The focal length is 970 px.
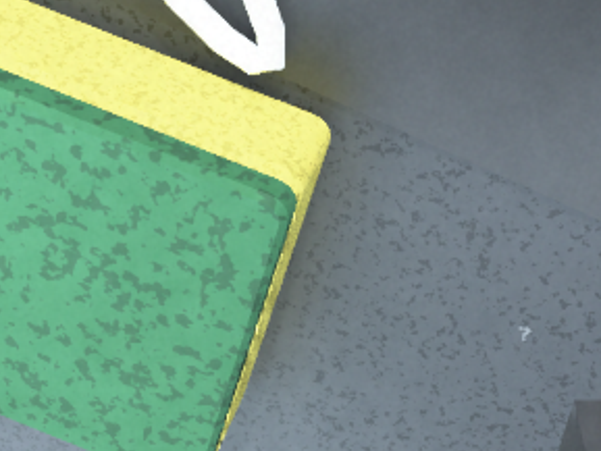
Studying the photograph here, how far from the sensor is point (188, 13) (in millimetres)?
141

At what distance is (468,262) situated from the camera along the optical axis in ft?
0.518

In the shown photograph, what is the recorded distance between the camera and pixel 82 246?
0.145 meters

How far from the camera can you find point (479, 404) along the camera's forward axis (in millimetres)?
176

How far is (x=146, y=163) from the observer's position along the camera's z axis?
13.2 centimetres

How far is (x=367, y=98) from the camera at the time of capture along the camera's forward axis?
0.145 m

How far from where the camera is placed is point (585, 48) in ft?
0.430

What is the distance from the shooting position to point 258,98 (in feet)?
0.483

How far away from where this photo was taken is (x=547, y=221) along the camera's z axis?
0.489 ft
